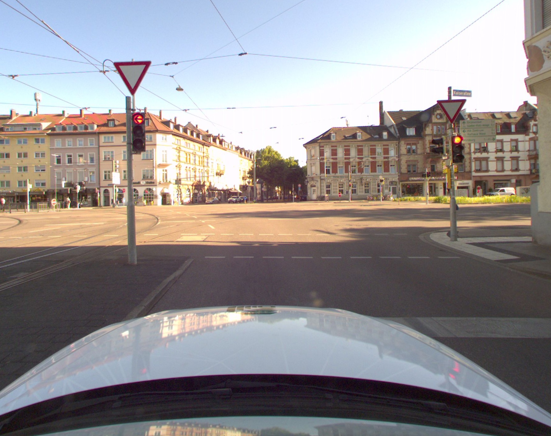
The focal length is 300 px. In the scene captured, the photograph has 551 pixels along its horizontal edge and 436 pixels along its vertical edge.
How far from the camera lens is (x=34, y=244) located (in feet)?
28.6

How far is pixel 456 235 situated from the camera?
10.5 meters

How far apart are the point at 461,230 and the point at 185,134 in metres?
61.8

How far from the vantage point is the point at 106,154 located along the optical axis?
179 feet

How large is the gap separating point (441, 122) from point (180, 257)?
211ft

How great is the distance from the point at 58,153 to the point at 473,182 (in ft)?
264

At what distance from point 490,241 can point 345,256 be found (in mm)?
4702

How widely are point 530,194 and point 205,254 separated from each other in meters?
8.48

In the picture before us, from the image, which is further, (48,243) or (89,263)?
(48,243)

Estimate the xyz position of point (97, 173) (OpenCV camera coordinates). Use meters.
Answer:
(-34.94, -8.61, 54.55)

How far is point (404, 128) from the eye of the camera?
5954cm

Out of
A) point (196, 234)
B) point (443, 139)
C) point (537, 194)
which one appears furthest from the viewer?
point (196, 234)

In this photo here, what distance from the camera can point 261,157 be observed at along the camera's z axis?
227 ft

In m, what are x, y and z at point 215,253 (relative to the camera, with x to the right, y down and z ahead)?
(-1.54, 0.86, 7.47)

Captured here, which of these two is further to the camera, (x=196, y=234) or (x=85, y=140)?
(x=85, y=140)

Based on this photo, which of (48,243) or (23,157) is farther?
(23,157)

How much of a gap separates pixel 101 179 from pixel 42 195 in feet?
39.4

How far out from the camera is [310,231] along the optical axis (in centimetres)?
1171

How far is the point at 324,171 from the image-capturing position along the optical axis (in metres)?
58.1

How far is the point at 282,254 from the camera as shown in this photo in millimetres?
7574

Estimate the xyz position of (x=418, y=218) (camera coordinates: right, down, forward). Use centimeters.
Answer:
(755, -4, 1687)

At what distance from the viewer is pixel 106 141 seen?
54301 mm

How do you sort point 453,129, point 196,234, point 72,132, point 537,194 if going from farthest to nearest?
point 453,129 → point 72,132 → point 196,234 → point 537,194
